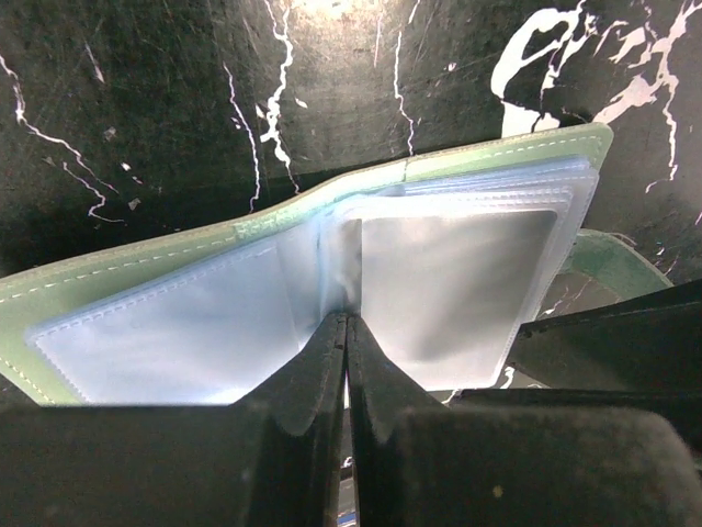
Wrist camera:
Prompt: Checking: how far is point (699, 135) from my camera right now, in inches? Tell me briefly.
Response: Looking through the camera, point (699, 135) is about 5.6 in away.

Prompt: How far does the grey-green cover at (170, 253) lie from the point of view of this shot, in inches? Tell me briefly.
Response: The z-distance from the camera to the grey-green cover at (170, 253) is 4.1 in.

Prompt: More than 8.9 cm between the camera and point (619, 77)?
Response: Yes.

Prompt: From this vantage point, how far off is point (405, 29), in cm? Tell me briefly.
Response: Point (405, 29) sits 9.2 cm from the camera.

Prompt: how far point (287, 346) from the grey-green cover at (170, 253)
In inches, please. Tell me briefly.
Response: Measured point to point, point (287, 346) and the grey-green cover at (170, 253) are 1.8 in apart.

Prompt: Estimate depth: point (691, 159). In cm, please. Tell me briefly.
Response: The camera is separated from point (691, 159) by 14.9 cm.

